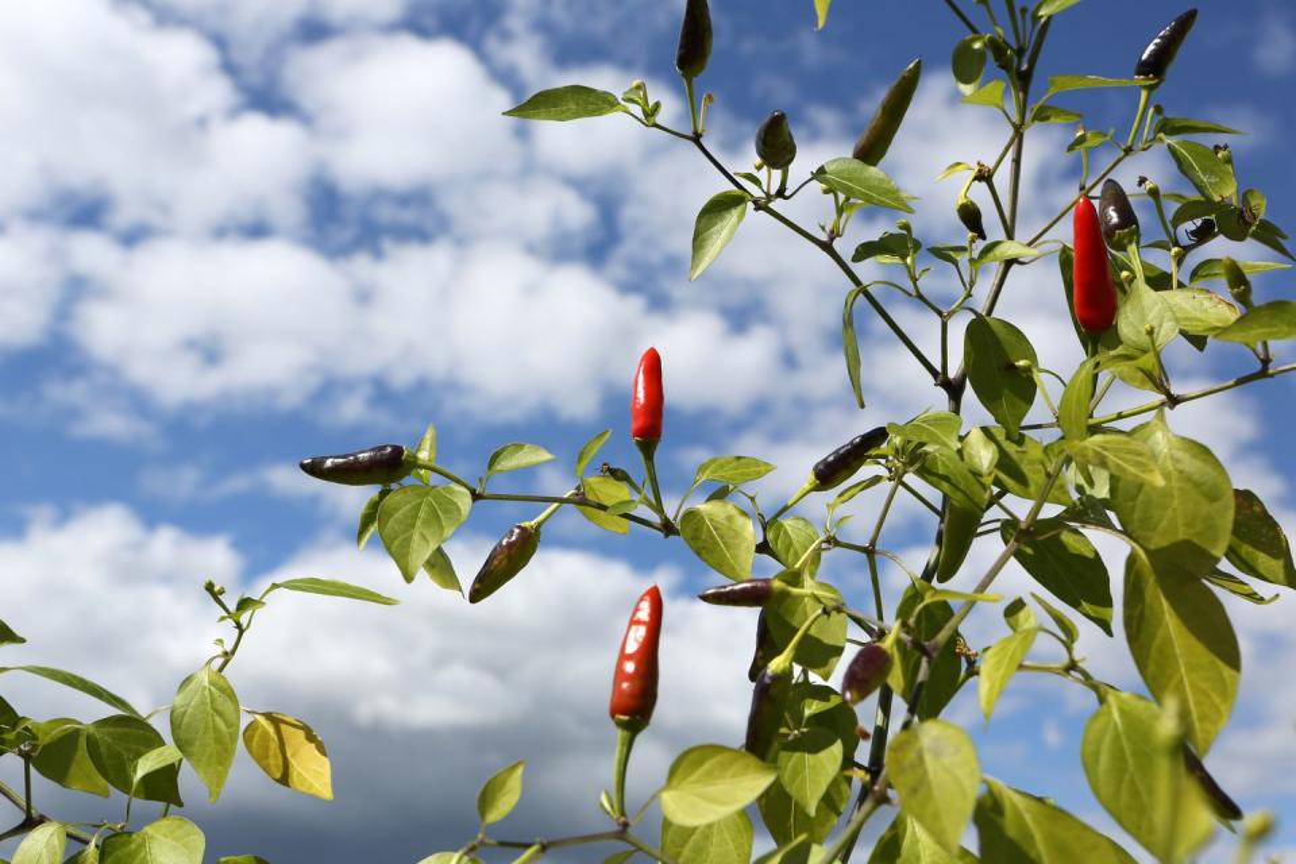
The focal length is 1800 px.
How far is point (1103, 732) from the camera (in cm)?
39.7
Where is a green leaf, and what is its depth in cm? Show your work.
Pixel: (1181, 648)
Endpoints: (1136, 551), (1219, 729)
Apparent span = √((1219 - 1136)² + (729 - 551)²) = 196 px
Real span ≈ 4.4 cm
Distance = focal length · real span / apparent span = 1800 · 4.4 / 196 = 40.4 cm
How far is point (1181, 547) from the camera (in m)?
0.405
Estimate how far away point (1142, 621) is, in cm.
40.5
